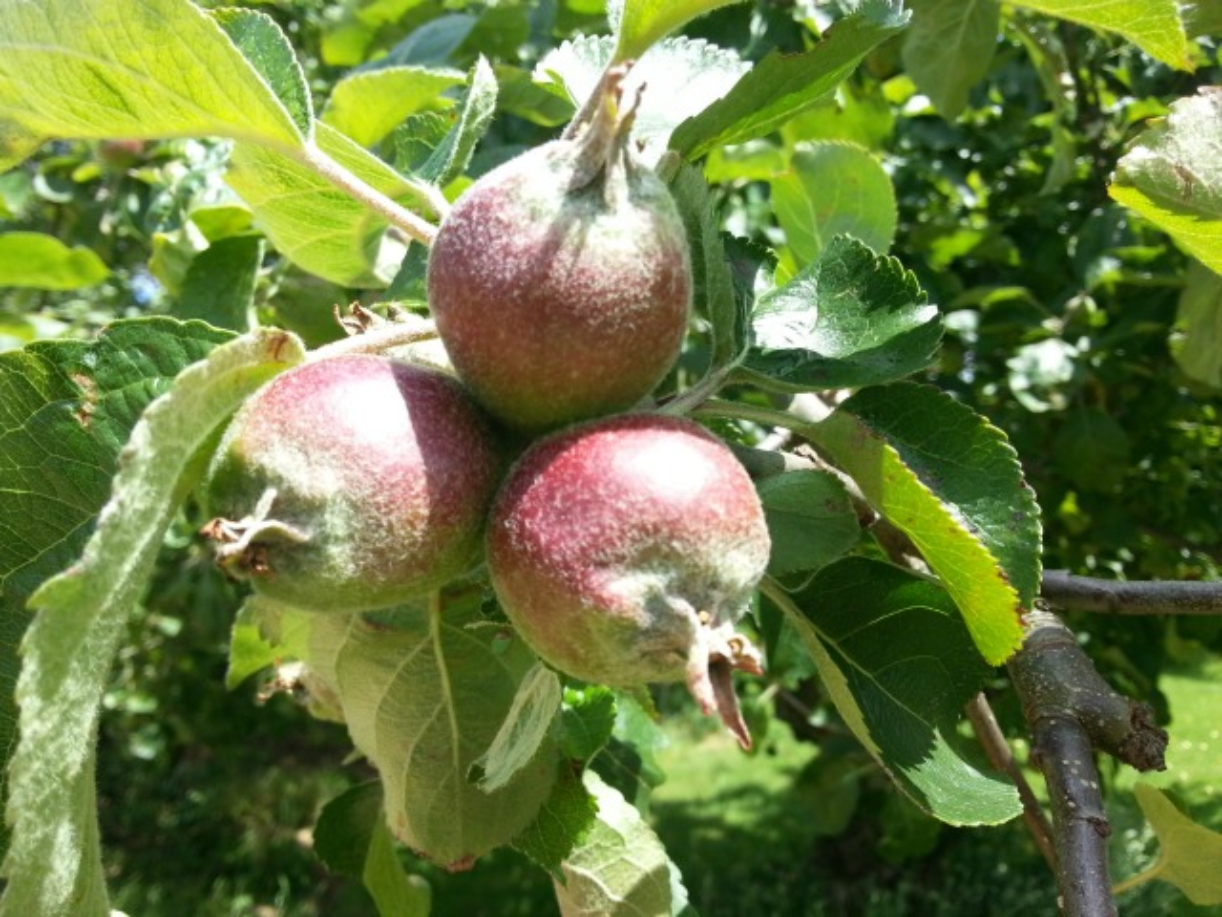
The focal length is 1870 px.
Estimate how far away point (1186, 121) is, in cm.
26.9
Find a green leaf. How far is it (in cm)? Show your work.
Pixel: (946, 499)
Endpoints: (867, 388), (1020, 640)
Apparent span = √((1020 − 867)² + (640 − 388)²) = 295 px
Actual span ≈ 3.9 cm
Depth = focal length × actual span / apparent span = 1870 × 3.9 / 295 = 24.7 cm
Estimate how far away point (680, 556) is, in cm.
21.0
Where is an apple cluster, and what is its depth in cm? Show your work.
Pixel: (539, 377)
Endpoints: (407, 600), (665, 188)
Apparent span = √((665 − 407)² + (600 − 188)²) = 486 px
Actual span ≈ 5.7 cm
Depth = focal length × actual span / apparent span = 1870 × 5.7 / 486 = 21.9 cm
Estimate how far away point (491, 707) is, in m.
0.285
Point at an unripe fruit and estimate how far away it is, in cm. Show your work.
Pixel: (562, 279)
Endpoints: (524, 428), (615, 88)
Apparent span = √((615 − 524)² + (428 − 88)²) = 352 px
Actual span ≈ 4.2 cm
Depth = focal length × actual span / apparent span = 1870 × 4.2 / 352 = 22.3 cm
